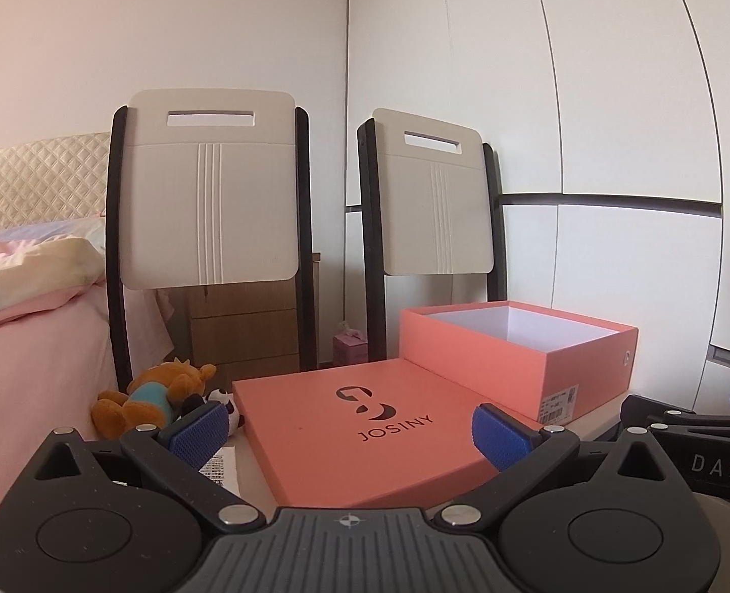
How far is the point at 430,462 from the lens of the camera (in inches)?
12.89

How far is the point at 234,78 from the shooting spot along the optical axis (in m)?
1.247

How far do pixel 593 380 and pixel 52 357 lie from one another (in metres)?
0.663

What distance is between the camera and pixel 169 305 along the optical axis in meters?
1.114

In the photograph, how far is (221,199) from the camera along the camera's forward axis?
544 millimetres

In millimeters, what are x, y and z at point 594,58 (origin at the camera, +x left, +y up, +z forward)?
(-454, 470, 528)

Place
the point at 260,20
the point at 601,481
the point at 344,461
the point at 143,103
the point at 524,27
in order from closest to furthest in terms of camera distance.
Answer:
the point at 601,481, the point at 344,461, the point at 143,103, the point at 524,27, the point at 260,20

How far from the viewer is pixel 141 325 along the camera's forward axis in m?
0.716

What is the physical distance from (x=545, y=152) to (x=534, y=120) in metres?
0.081

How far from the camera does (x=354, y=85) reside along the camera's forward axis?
1409 mm

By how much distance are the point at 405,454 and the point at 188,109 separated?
583 mm

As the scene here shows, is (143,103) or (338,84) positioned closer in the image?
(143,103)

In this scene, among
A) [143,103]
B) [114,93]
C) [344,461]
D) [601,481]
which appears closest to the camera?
[601,481]

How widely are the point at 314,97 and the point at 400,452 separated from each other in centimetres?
147.3

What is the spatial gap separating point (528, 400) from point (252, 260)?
442mm

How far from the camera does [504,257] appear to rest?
2.646ft

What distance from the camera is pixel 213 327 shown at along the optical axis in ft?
3.208

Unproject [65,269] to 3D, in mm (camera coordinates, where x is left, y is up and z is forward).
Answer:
(412, 43, 402)

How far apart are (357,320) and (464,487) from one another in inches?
48.23

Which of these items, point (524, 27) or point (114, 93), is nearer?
point (524, 27)

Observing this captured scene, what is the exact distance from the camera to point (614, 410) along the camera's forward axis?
1.554 feet

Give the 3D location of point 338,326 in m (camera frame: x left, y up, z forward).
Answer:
(0.111, -0.125, 1.600)

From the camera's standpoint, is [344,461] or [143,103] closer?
[344,461]
